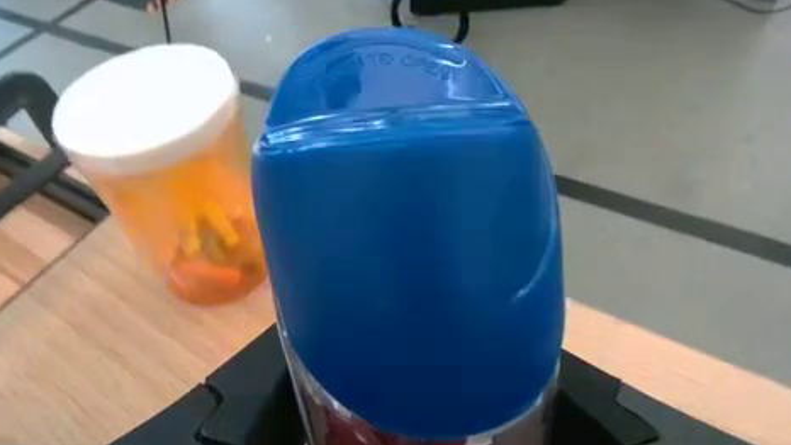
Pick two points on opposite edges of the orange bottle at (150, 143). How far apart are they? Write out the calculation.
True span ≈ 7.3 cm
Edges: (136, 49), (173, 291)
Span in pixels = √((173 - 136)² + (291 - 49)²) = 245 px
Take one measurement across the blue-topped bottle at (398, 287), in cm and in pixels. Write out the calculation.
True span ≈ 3.8 cm
Edges: (273, 295), (563, 277)
Span in pixels = √((563 - 273)² + (295 - 277)²) = 291 px
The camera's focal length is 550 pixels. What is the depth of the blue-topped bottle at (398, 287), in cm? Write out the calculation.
Distance = focal length × true span / span in pixels = 550 × 3.8 / 291 = 7.2 cm
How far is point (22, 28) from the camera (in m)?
2.701
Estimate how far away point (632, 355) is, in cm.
14.8
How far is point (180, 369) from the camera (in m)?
0.166
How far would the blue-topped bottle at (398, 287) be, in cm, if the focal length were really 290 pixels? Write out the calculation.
Distance = focal length × true span / span in pixels = 290 × 3.8 / 291 = 3.8 cm
